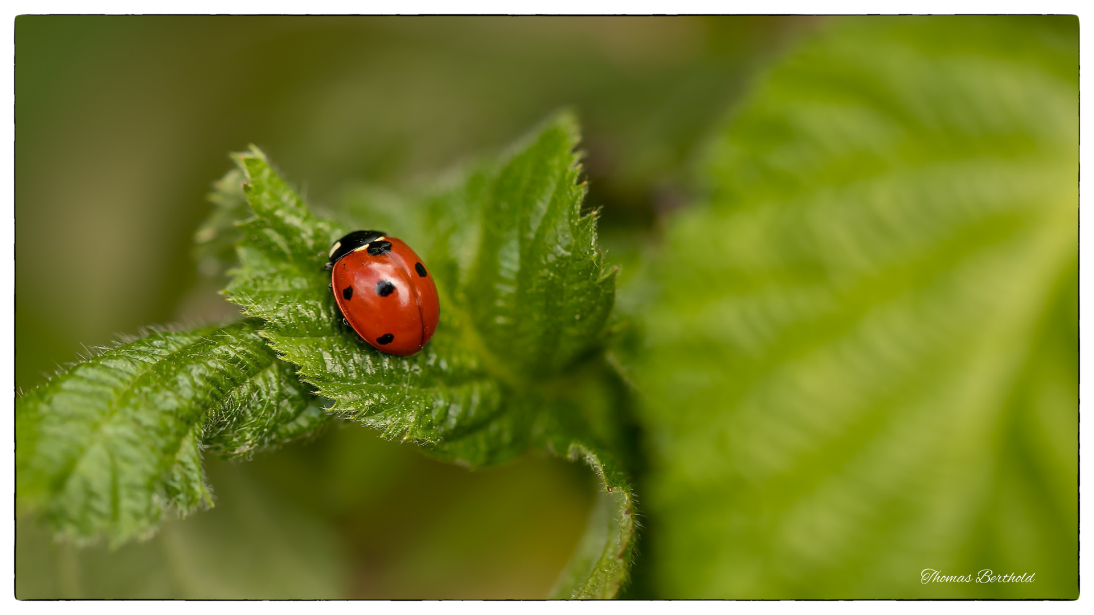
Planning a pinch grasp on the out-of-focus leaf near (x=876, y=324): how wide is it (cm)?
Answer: About 3.8cm.
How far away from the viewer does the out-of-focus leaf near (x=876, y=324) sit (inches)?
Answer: About 2.5in.
